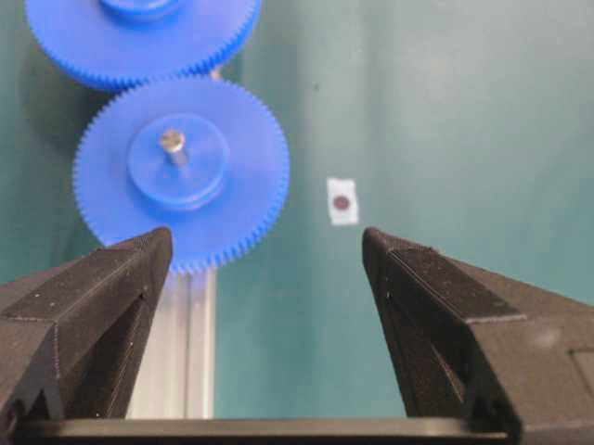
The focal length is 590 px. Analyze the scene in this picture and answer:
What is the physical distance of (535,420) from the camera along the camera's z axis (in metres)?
0.09

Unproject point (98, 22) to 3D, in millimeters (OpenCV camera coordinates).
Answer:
(-119, -125, 376)

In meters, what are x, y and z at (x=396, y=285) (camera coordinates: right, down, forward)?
(0.025, 0.015, 0.136)

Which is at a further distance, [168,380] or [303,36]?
[303,36]

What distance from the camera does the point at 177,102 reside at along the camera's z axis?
0.35 m

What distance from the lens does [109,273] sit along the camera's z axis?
12.0 centimetres

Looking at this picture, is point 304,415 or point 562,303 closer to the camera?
point 562,303

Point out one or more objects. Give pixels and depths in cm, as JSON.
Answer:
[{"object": "larger gear", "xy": [139, 38], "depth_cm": 37.1}, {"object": "white tag", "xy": [342, 201], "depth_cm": 38.5}, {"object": "small gear", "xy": [180, 172], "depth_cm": 32.4}]

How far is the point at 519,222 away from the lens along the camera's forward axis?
378 millimetres

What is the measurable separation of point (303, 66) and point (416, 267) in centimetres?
32.3

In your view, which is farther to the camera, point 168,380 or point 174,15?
point 174,15

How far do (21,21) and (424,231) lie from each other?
33.4 centimetres

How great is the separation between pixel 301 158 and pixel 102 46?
0.475 ft

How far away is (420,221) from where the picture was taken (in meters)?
0.38

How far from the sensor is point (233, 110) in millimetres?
348

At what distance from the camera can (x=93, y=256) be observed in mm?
132

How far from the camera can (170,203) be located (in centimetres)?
31.9

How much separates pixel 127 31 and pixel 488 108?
0.25m
